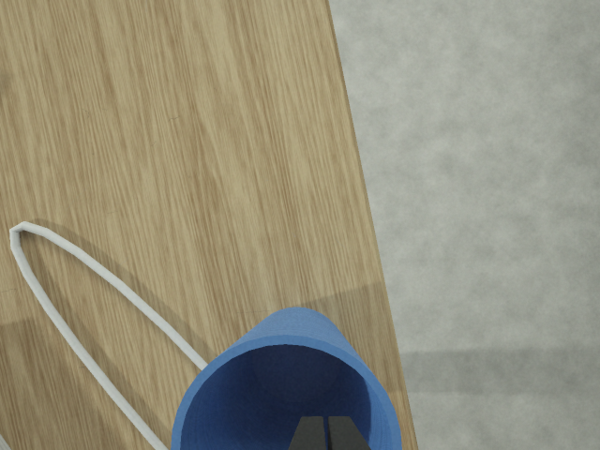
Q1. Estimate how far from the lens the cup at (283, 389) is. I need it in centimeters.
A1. Approximately 24.7 centimeters.

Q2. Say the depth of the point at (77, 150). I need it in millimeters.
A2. 250 millimeters from the camera.

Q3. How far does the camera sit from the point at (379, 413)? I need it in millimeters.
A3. It's roughly 167 millimeters from the lens.

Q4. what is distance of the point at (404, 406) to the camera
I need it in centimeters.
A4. It's 24.9 centimeters away.

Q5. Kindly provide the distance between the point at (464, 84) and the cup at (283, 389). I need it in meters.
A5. Roughly 1.078 meters in a straight line.

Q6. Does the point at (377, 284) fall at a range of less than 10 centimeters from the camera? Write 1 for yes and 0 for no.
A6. 0

